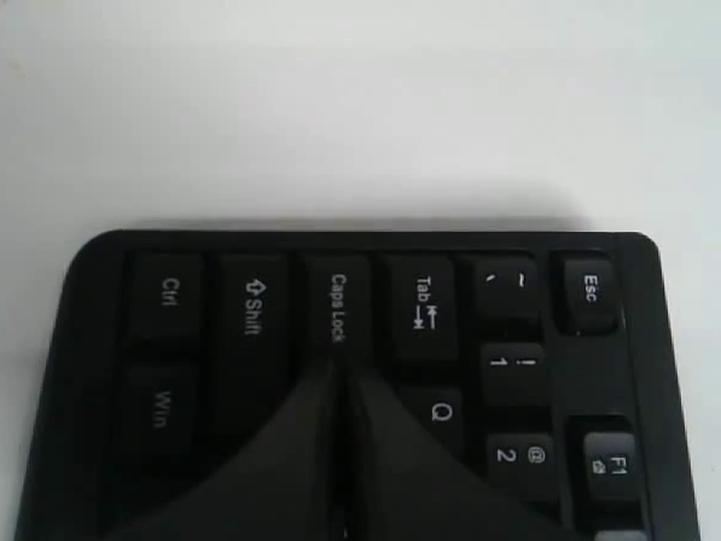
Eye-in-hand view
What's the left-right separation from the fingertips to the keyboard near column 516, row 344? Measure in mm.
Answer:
right: 39
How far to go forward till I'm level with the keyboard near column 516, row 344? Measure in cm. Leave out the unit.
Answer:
1.7
